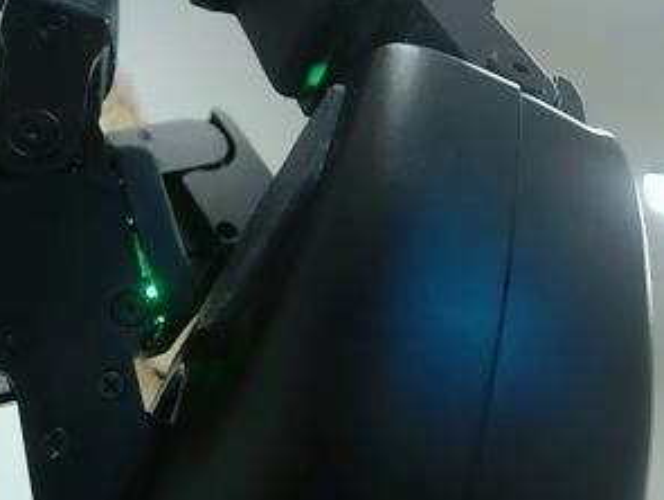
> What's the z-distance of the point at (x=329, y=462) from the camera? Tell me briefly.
Its depth is about 5.7 centimetres.
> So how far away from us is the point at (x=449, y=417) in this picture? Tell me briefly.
It's 6.0 centimetres away.
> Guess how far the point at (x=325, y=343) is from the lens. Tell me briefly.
I'd say 6.0 centimetres.
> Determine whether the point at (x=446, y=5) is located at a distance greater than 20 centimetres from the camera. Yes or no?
No.
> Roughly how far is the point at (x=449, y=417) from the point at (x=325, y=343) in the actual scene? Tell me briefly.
Estimated: 1.1 centimetres.
